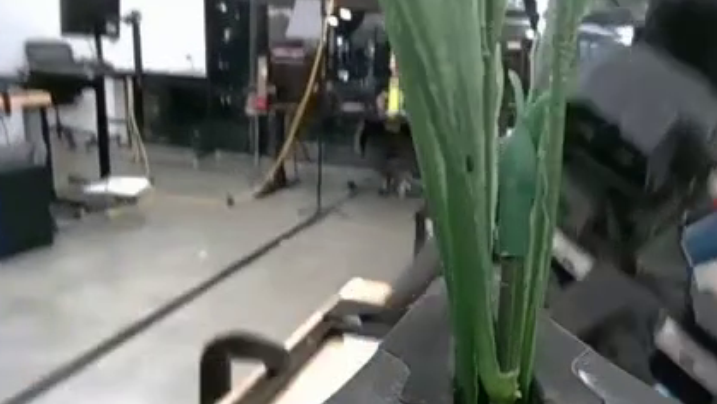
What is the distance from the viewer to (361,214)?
4.305 meters

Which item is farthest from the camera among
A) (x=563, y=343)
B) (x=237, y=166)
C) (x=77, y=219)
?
(x=237, y=166)

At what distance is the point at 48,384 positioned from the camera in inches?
83.01

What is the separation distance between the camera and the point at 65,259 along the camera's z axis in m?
3.245

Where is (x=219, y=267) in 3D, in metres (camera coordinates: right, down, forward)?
(-0.767, 0.372, 3.209)

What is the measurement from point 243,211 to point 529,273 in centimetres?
425.5

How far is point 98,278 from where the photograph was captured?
3032mm

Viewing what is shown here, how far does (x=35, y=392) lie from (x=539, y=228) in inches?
93.63

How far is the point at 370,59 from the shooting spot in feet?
14.719

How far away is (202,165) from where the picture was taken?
17.220 feet

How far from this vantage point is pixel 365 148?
467.4 centimetres

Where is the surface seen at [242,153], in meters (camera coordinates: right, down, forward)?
(-1.004, -0.426, 5.021)

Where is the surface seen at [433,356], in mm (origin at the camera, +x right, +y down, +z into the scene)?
(10, 20, 71)

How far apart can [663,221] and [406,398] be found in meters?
0.186

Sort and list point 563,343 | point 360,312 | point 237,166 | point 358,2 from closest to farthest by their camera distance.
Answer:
point 563,343, point 360,312, point 358,2, point 237,166

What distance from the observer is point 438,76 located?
0.236 feet

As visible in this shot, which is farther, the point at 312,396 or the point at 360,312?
the point at 360,312

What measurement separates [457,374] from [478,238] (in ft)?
0.060

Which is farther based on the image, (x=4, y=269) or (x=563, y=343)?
(x=4, y=269)

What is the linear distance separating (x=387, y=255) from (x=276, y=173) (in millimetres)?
1700

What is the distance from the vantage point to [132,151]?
16.378 feet

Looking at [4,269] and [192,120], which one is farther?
[192,120]

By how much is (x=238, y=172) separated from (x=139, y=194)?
46.68 inches
